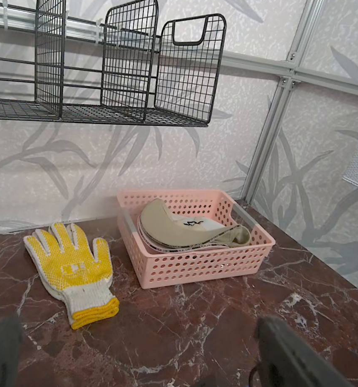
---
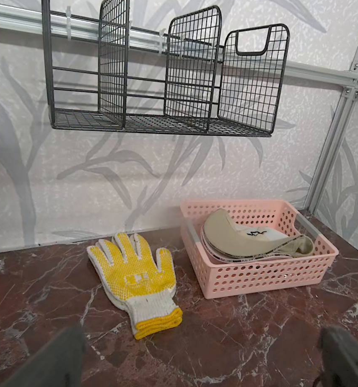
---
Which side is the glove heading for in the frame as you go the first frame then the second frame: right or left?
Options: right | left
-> right
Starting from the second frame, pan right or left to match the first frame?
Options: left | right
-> right
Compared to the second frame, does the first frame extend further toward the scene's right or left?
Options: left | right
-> right
